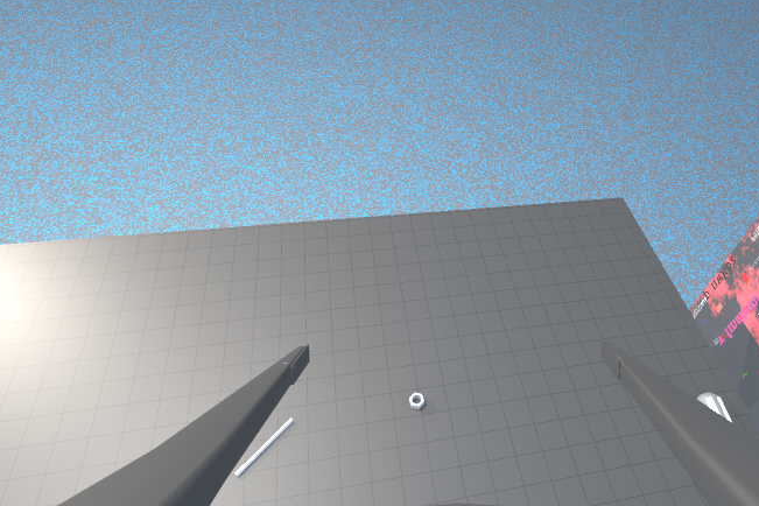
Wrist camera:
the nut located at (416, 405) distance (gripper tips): 23.5 centimeters
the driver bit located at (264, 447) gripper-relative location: 12.6 centimeters left; 13.3 centimeters down; 17.2 centimeters forward
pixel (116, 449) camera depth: 34.1 centimeters
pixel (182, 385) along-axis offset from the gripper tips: 20.3 centimeters
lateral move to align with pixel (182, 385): 19.3 centimeters left
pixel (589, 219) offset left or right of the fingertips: 13.7 centimeters right
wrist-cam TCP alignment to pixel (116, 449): 21.9 centimeters left; 13.0 centimeters down
